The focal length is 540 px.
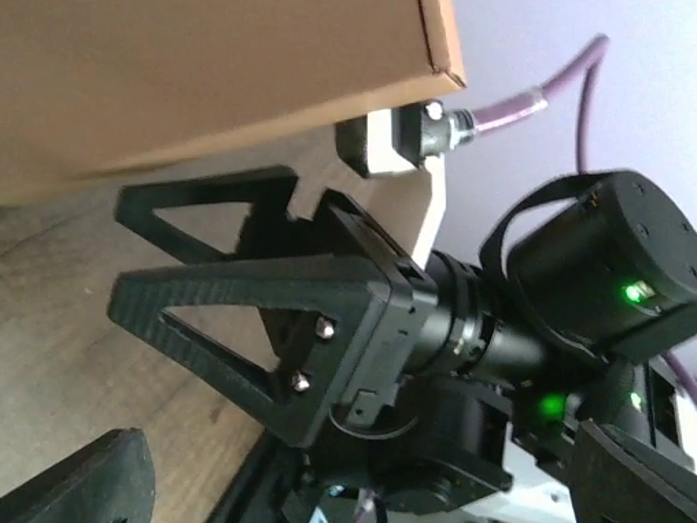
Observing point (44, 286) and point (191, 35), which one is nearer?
point (191, 35)

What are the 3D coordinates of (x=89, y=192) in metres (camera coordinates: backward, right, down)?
(-0.280, -0.134, -0.036)

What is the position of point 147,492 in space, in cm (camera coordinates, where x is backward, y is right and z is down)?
(-9.9, -3.7, 4.2)

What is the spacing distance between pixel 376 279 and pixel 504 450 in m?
0.23

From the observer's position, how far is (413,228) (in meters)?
0.21

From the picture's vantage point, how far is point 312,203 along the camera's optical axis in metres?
0.47

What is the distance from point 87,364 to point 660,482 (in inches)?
10.46

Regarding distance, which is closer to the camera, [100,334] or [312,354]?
[312,354]

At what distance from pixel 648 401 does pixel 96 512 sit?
0.847ft

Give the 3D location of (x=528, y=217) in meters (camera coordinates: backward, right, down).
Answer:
(-0.607, 0.205, -0.050)

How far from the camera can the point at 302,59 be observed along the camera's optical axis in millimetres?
156

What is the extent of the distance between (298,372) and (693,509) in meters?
0.13

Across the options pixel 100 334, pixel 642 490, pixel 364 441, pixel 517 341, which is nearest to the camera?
pixel 642 490

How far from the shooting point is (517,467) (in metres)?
0.34

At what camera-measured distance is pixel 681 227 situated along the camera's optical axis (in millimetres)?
214

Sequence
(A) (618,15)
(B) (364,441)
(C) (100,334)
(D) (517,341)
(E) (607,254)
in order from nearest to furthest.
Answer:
(E) (607,254) → (D) (517,341) → (C) (100,334) → (B) (364,441) → (A) (618,15)

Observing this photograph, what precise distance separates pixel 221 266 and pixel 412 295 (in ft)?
0.20

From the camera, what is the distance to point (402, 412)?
1.178 ft

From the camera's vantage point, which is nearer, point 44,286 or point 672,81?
point 44,286

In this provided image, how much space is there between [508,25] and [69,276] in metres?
0.43

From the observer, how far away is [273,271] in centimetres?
16.6

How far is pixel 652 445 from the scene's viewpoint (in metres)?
0.24

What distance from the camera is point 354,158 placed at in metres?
0.20
